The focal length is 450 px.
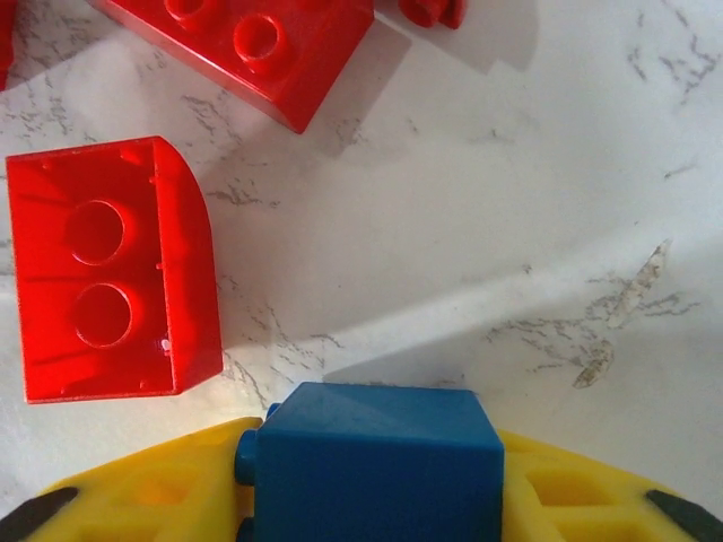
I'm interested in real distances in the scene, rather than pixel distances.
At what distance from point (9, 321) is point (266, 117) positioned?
0.268 feet

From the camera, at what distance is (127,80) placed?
0.351 ft

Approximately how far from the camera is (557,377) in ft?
0.313

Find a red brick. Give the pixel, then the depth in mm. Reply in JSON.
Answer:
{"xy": [107, 272], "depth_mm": 88}

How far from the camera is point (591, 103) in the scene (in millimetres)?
95

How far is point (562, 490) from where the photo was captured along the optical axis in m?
0.071

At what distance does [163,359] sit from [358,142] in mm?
62

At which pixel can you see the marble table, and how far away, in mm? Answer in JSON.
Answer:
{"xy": [508, 226], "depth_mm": 97}

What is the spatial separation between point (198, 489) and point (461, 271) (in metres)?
0.065

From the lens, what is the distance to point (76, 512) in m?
0.058

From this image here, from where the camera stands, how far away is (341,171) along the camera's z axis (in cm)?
10.1

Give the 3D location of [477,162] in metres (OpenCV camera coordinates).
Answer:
(0.025, -0.025, 0.097)

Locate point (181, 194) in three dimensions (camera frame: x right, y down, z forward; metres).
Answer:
(-0.035, -0.016, 0.087)

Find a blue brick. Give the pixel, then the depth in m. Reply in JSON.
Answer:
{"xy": [379, 453], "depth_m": 0.067}

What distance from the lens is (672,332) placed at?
93mm

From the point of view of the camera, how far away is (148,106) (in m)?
0.106

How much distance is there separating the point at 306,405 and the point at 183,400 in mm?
39
